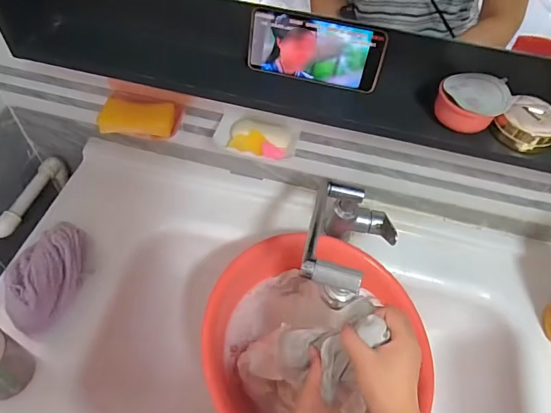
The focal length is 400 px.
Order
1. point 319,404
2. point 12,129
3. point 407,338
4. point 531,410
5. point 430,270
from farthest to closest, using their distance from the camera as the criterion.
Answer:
point 12,129, point 430,270, point 531,410, point 319,404, point 407,338

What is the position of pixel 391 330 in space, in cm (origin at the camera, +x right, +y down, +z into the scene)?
(12.4, 13.2, 42.8)

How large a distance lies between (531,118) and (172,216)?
0.57 meters

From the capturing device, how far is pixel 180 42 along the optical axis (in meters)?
0.73

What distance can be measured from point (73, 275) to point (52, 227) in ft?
0.32

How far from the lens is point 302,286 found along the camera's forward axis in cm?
71.8

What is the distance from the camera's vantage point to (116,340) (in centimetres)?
64.7

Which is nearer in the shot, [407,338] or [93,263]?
[407,338]

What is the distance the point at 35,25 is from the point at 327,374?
1.953ft

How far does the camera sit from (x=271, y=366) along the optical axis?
59.6cm

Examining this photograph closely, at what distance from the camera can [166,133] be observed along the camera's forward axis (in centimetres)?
63.9

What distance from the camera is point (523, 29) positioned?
2.28 m

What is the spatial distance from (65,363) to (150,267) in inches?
7.53

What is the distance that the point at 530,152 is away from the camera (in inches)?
19.52

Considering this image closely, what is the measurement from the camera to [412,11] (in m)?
0.79

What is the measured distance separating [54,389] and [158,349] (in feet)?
0.54

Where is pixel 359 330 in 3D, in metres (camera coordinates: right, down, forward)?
(0.091, 0.134, 0.435)

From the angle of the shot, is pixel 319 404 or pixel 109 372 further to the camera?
pixel 109 372

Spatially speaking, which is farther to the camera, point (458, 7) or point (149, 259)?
point (458, 7)

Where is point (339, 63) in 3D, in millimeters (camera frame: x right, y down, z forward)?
(81, -181, 508)

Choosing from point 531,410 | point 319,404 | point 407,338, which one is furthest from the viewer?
point 531,410

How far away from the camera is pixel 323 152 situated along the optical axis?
679mm

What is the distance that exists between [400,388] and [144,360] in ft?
1.47
